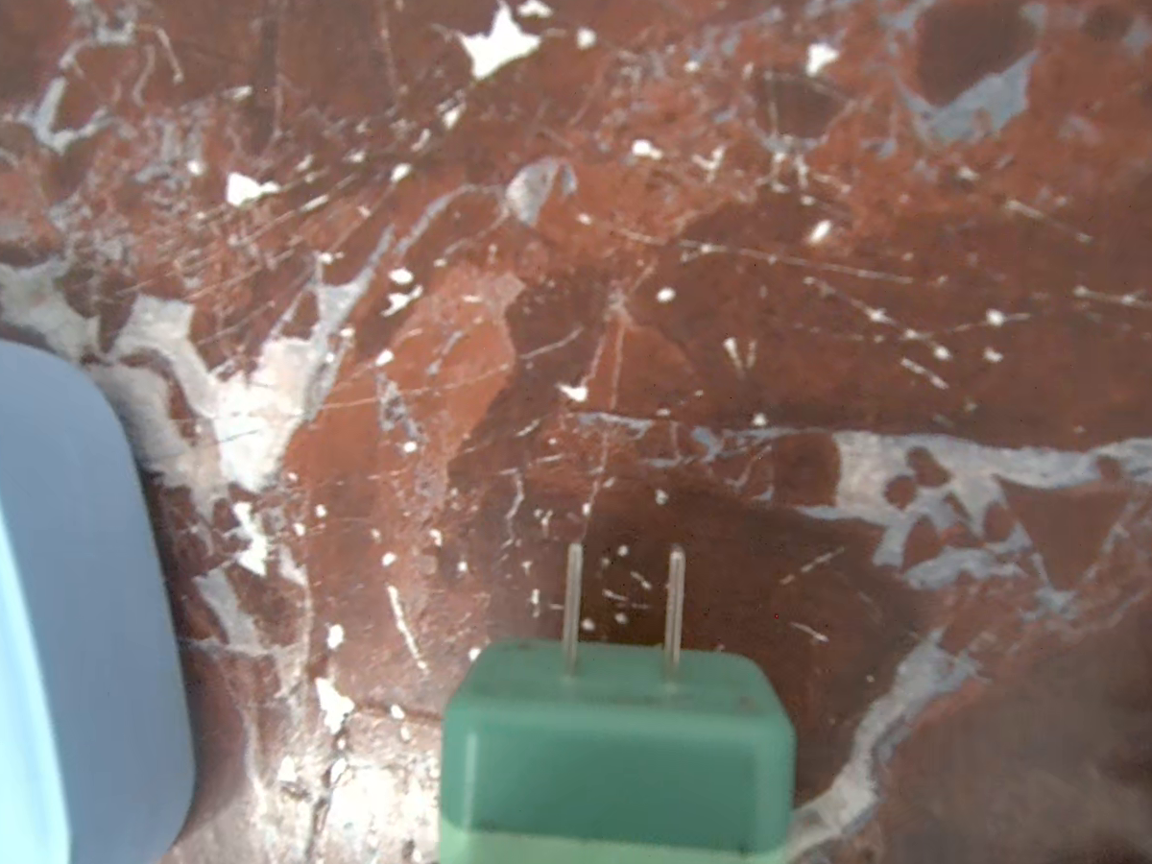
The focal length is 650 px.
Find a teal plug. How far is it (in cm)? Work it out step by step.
Pixel: (620, 756)
Edge pixels: (441, 808), (787, 826)
Apparent span = √((787 − 441)² + (826 − 808)²) = 346 px
Physical span ≈ 3.9 cm
Distance = focal length × physical span / apparent span = 650 × 3.9 / 346 = 7.3 cm
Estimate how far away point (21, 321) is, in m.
0.122
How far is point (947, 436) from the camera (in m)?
0.104
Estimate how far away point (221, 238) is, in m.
0.116
